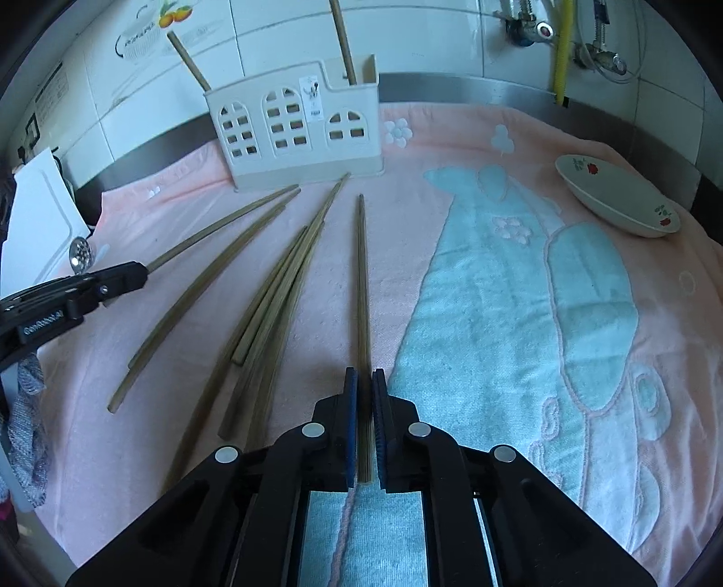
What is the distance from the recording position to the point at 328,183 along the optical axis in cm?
28.4

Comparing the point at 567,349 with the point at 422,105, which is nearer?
the point at 567,349

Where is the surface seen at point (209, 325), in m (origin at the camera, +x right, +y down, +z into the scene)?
(-0.101, 0.012, 0.166)

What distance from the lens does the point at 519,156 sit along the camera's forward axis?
0.957 ft

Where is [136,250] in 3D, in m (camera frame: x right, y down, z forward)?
(-0.282, -0.072, 0.261)

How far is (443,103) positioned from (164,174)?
1.435 feet

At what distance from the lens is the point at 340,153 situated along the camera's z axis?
0.267m

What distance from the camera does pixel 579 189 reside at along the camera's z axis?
0.201 meters

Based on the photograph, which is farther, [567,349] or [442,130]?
[442,130]

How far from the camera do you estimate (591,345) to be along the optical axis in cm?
12.2

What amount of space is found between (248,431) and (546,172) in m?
0.396

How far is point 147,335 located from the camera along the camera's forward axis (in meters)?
0.167

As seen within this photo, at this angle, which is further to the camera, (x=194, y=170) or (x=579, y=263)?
(x=194, y=170)

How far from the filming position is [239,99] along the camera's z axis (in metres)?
0.213

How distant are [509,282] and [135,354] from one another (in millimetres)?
271

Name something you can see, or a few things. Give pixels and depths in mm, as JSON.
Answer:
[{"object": "single chopstick", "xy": [362, 271], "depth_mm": 182}]

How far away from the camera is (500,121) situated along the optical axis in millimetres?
276

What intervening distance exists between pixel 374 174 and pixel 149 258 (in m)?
0.270
